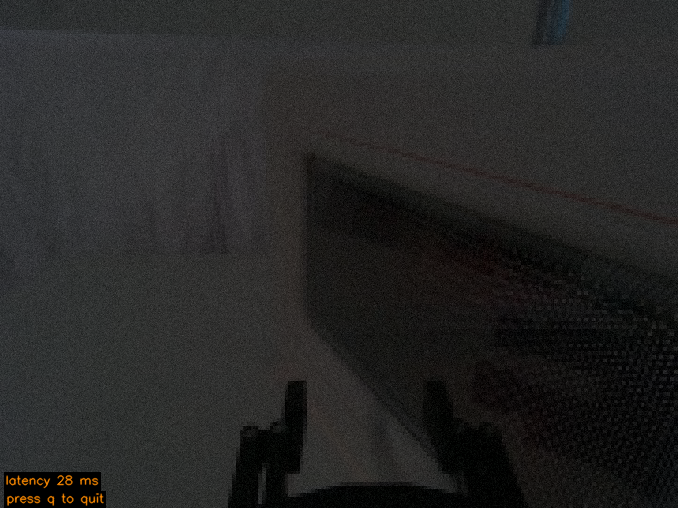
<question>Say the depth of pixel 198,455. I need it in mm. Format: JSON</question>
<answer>{"estimate_mm": 297}</answer>
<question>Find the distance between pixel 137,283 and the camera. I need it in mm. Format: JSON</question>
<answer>{"estimate_mm": 538}</answer>
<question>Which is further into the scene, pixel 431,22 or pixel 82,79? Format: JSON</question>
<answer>{"estimate": "pixel 431,22"}</answer>
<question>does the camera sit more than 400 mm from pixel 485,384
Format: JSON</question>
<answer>{"estimate": false}</answer>
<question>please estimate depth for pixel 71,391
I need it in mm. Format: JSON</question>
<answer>{"estimate_mm": 355}</answer>
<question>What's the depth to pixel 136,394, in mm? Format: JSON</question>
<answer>{"estimate_mm": 353}</answer>
